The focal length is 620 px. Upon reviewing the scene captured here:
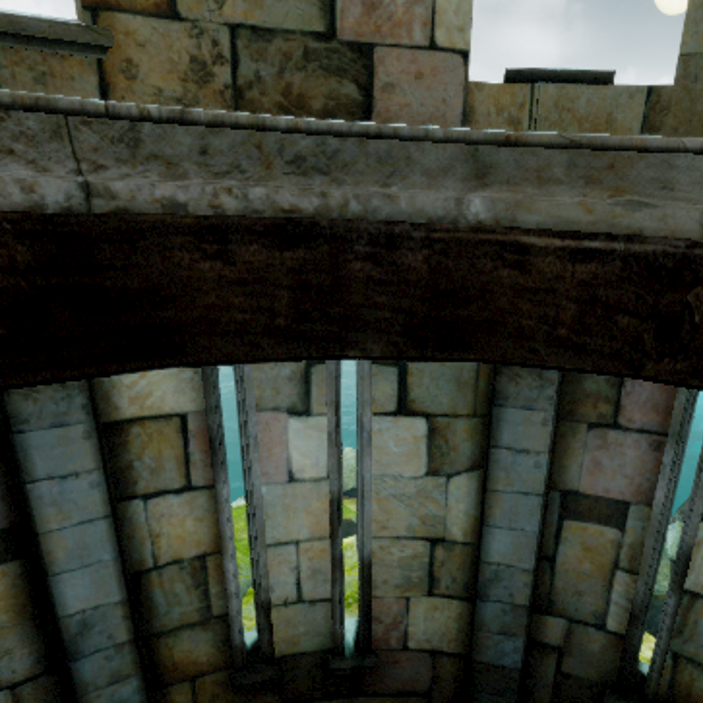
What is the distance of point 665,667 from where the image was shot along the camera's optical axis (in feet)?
15.3

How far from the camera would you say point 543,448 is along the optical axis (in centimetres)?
476

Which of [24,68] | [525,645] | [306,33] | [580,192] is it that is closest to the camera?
[580,192]

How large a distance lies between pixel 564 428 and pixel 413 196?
135 inches

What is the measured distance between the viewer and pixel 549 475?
4858 millimetres

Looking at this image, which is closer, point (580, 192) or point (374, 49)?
point (580, 192)

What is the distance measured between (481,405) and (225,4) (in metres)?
3.12

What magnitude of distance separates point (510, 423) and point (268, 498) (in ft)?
6.89

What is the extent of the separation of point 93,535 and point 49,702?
59.0 inches

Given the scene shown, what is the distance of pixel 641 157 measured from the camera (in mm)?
1754

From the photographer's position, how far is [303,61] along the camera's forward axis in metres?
4.45

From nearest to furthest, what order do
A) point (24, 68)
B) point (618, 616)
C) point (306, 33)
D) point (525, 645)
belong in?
point (24, 68) → point (306, 33) → point (618, 616) → point (525, 645)

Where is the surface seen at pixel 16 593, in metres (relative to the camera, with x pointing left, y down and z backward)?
(2.36, 1.76, -4.57)

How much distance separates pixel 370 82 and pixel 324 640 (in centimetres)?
464

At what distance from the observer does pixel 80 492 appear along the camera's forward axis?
4548mm

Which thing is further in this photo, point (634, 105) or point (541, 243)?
point (634, 105)

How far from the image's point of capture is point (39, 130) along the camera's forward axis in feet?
5.56

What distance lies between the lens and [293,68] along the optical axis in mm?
4466

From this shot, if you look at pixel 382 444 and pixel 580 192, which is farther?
pixel 382 444

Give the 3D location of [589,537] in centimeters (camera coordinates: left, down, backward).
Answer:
(-202, 157, -484)

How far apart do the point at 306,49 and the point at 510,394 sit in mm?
2693

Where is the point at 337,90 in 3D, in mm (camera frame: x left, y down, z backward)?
(42, -1661, -4484)

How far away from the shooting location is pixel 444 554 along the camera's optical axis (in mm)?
5327
